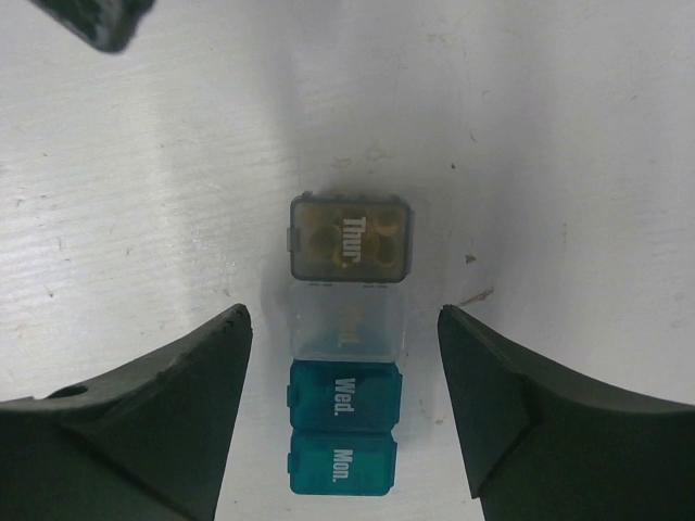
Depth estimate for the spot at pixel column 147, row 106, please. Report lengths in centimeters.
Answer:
About 14.5 centimeters from the camera.
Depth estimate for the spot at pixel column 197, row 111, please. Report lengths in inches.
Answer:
5.7 inches.
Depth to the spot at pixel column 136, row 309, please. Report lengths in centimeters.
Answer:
Close to 16.4 centimeters.
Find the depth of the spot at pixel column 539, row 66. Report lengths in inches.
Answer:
Close to 5.6 inches.
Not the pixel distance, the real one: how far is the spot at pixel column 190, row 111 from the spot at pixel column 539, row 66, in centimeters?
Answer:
I get 12.1 centimeters.
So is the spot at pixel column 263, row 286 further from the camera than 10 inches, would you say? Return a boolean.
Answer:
false
